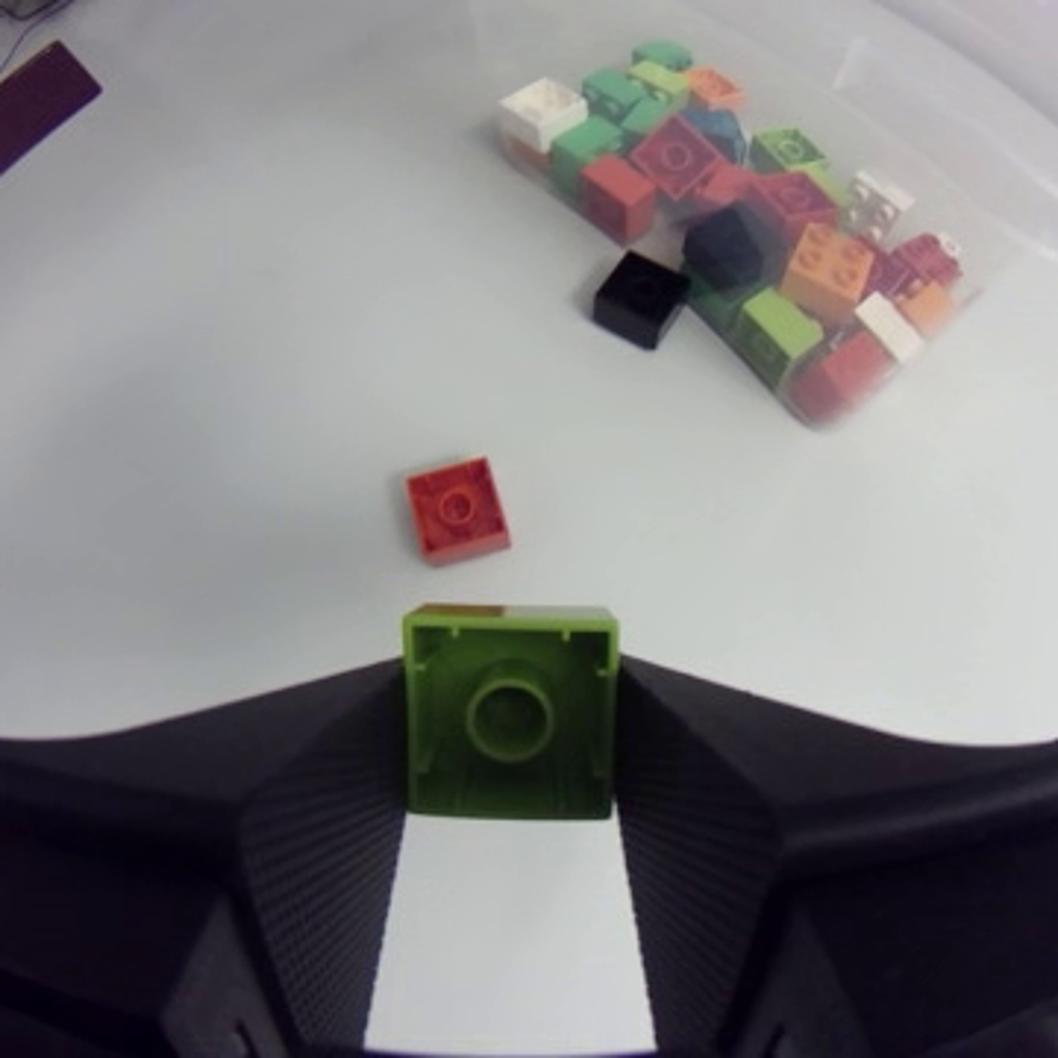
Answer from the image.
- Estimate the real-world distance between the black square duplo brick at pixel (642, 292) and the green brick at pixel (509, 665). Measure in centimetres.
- 21.9 cm
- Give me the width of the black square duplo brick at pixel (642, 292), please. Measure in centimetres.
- 3.3 cm
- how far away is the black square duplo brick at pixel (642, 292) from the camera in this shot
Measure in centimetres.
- 27.7 cm
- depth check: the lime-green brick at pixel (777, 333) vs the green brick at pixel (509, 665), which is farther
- the lime-green brick
